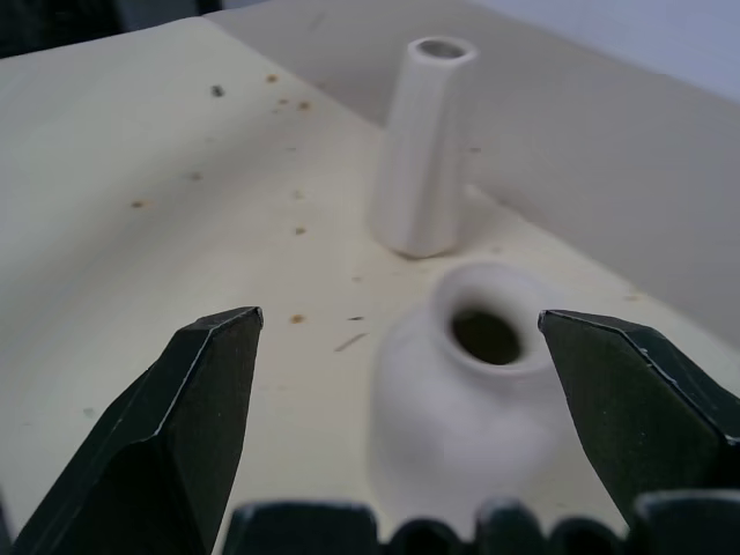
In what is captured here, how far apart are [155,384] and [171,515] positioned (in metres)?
0.02

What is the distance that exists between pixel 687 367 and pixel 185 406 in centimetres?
7.3

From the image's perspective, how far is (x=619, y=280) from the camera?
0.36 m

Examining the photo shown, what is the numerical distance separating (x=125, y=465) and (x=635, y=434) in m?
0.07

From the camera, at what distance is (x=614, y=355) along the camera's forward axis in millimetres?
77

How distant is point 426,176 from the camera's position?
0.31 meters

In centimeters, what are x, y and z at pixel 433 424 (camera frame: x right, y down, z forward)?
(2.4, 5.3, 16.1)

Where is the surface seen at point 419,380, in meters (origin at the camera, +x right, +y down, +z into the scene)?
(0.019, 0.038, 0.163)

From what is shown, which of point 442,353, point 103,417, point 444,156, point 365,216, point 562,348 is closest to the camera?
point 103,417

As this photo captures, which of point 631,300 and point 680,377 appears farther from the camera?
point 631,300

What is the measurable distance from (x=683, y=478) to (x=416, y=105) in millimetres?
261

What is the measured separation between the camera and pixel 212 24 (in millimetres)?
665

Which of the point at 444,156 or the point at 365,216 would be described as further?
the point at 365,216

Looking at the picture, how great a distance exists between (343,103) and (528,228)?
25.8 centimetres

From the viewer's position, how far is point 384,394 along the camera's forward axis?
0.577ft

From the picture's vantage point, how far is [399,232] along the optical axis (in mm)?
342

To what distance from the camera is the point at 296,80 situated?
55.0 centimetres

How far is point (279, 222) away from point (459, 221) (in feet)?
0.48

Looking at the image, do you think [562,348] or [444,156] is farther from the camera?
[444,156]

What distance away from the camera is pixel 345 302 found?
0.33 m

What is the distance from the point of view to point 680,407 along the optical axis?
0.06m

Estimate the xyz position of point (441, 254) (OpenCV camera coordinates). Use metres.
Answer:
(0.060, -0.016, 0.363)

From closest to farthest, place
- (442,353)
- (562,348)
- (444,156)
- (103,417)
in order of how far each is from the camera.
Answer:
(103,417), (562,348), (442,353), (444,156)
